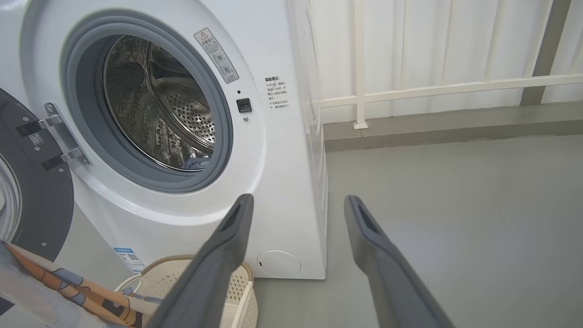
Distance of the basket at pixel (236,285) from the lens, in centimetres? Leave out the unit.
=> 52.6
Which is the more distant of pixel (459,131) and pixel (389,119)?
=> pixel (389,119)
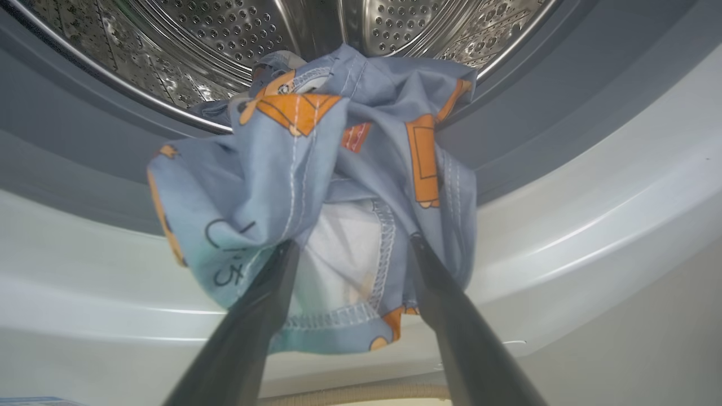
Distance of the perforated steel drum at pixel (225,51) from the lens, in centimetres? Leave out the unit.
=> 38.5
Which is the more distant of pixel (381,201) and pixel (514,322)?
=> pixel (514,322)
